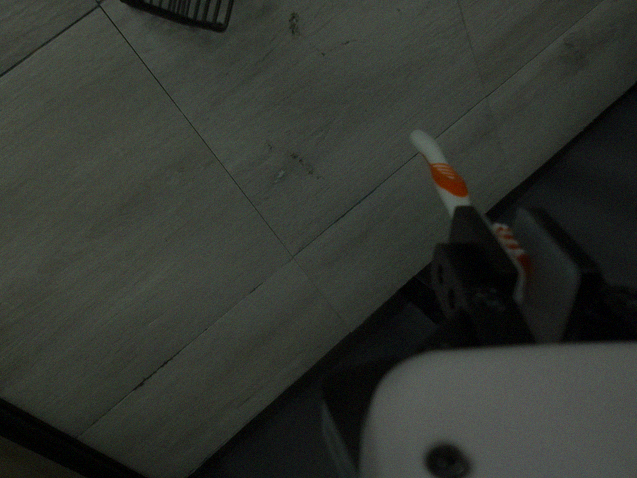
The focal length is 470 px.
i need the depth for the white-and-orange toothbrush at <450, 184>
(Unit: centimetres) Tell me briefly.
20.4 centimetres, roughly.

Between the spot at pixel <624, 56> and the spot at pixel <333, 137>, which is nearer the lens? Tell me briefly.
The spot at pixel <333, 137>, I think.

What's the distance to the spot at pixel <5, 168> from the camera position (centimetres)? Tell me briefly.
That's 37.9 centimetres.

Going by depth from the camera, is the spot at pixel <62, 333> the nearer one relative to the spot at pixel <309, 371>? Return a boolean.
True

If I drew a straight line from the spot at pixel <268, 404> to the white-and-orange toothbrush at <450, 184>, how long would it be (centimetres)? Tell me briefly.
About 50.4 centimetres apart.

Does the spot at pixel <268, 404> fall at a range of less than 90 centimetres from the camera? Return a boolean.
True

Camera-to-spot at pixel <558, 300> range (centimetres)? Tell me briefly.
12.7 centimetres, roughly.

